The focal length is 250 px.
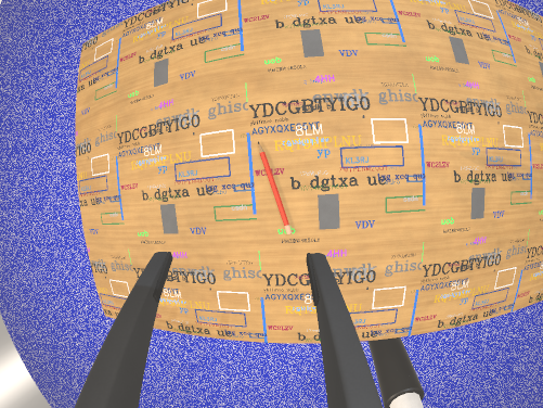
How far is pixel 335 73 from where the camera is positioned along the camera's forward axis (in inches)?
12.78

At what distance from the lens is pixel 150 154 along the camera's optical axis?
38.6 cm

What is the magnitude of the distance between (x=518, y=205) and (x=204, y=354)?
1.516m

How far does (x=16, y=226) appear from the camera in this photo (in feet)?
4.781

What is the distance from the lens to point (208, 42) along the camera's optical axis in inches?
13.63

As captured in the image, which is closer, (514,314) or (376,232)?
(376,232)

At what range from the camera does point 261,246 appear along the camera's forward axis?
0.375m

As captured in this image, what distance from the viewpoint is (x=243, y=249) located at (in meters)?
0.380

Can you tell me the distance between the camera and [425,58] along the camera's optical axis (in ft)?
0.972

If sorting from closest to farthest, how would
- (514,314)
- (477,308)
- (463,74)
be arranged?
(463,74) < (477,308) < (514,314)

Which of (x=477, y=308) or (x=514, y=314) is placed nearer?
(x=477, y=308)

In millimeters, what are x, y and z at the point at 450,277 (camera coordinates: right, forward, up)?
(299, 332, -120)

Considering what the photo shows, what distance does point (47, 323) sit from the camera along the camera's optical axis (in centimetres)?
155.9

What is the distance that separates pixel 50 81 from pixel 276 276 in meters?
2.129

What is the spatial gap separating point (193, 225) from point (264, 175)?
0.141 metres

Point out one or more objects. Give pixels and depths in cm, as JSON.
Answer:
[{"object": "pencil", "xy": [274, 190], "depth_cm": 35.3}]

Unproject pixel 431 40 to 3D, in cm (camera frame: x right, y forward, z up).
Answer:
(26.3, 28.8, 26.5)

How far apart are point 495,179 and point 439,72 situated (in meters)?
0.198
